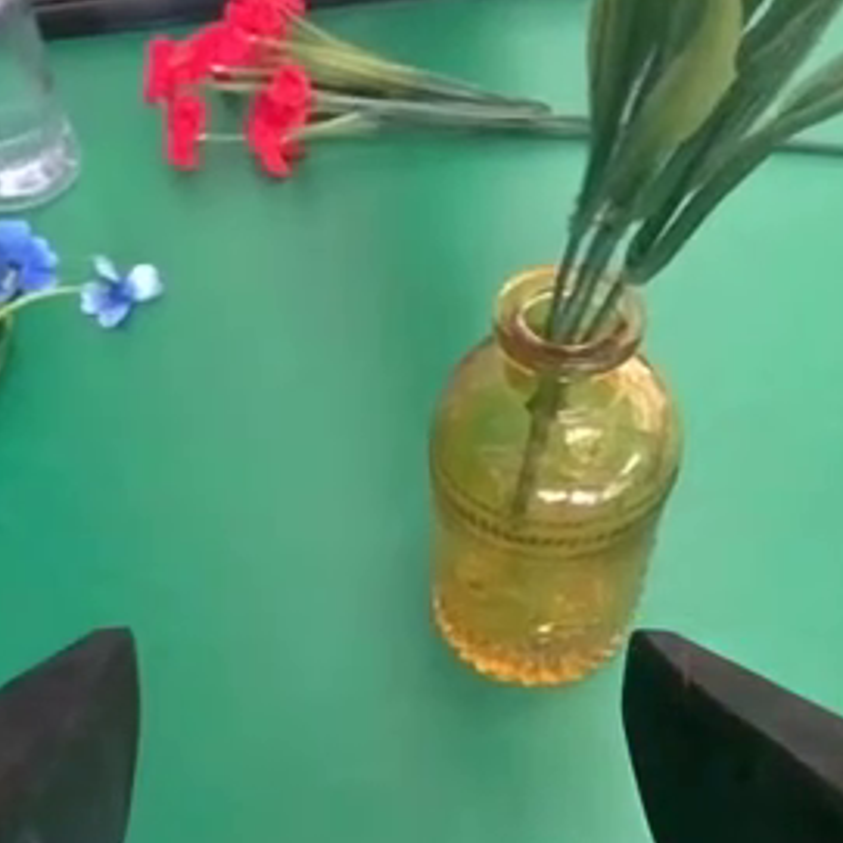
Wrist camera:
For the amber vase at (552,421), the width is 5.9 cm.
